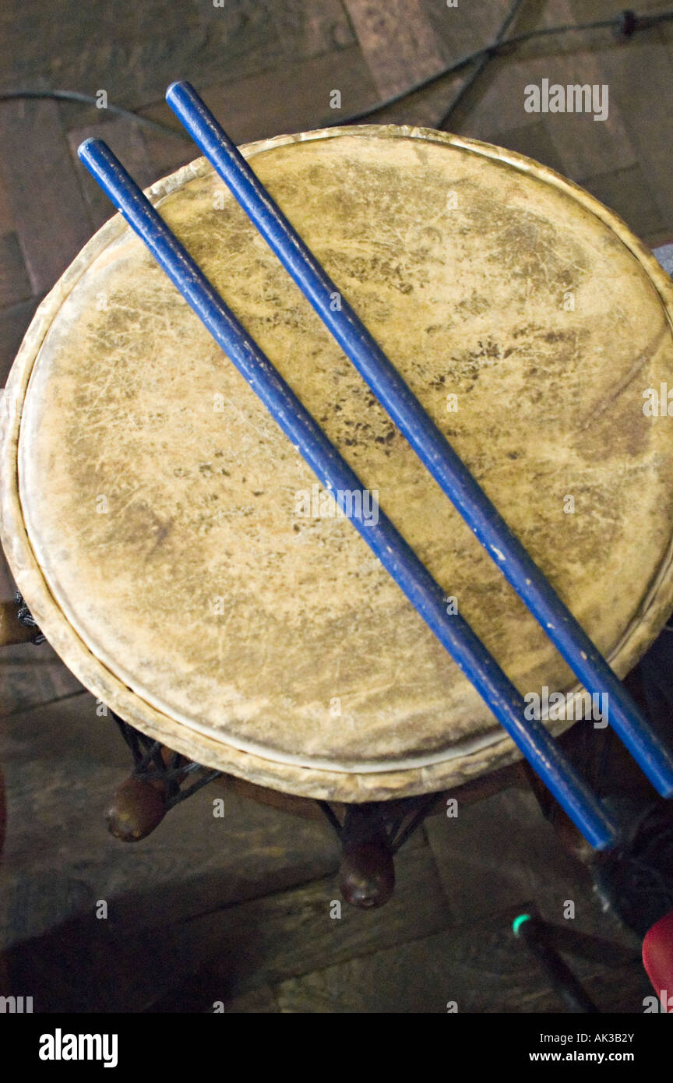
Can u tell how long the blue drumstick located at <348, 480> is
(in mm)
400 mm
Depth to the blue drumstick located at <348, 480>, please. (in mm)
498 mm
